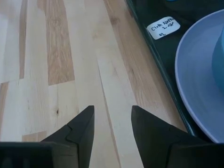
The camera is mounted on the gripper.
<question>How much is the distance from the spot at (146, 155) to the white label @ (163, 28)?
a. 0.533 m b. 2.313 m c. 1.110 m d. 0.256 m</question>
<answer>d</answer>
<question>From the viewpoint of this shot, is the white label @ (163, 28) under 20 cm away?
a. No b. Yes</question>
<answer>a</answer>
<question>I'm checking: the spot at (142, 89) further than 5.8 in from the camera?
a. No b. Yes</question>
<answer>b</answer>
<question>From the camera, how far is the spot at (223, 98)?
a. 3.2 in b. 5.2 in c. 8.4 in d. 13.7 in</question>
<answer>c</answer>
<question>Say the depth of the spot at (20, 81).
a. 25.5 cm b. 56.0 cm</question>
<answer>a</answer>
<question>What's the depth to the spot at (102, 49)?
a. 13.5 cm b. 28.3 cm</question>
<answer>b</answer>
